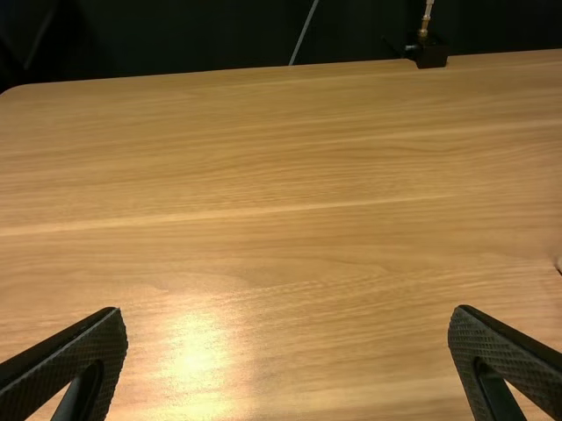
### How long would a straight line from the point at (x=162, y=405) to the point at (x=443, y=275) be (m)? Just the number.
0.206

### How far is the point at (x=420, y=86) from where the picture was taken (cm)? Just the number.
49.7

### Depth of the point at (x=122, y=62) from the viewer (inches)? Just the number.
22.9

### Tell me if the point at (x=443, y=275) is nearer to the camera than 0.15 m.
No

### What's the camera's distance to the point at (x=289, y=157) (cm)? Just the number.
37.5

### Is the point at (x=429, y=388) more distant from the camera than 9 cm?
Yes

